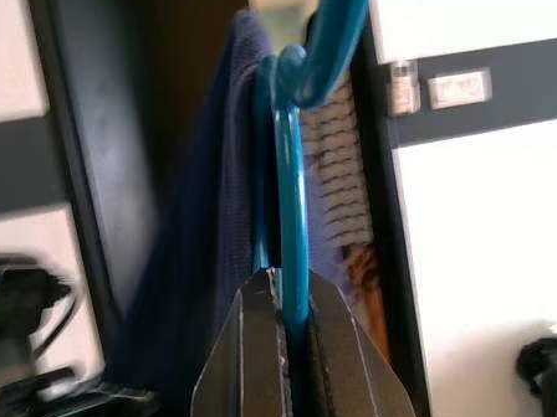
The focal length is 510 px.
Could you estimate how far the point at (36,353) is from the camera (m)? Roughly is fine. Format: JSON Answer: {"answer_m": 0.30}
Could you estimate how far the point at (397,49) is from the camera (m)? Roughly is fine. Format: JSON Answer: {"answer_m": 1.25}
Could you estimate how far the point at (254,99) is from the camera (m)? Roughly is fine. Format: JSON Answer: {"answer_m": 0.11}
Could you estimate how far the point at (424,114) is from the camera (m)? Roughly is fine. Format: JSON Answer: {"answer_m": 1.29}
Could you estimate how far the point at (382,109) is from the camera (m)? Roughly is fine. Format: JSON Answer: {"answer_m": 1.27}
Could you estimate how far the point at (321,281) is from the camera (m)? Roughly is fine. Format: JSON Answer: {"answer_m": 0.09}
